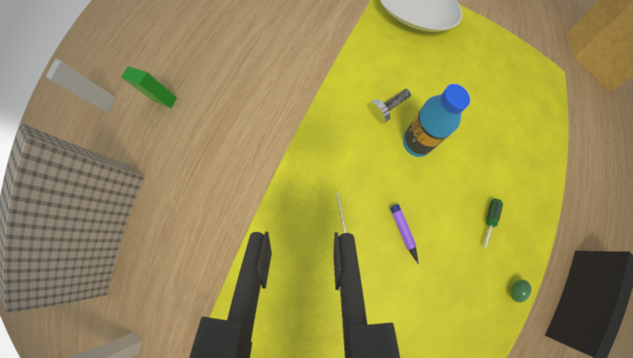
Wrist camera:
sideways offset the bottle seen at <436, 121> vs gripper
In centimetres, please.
right: 14.4

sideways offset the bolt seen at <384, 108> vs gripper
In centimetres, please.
right: 10.7

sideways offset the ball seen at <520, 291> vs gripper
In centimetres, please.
right: 33.4

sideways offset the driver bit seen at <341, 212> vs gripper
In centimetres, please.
right: 4.5

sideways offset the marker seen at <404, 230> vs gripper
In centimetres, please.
right: 13.4

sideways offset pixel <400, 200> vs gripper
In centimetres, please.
right: 13.3

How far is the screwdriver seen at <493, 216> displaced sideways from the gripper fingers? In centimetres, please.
right: 28.2

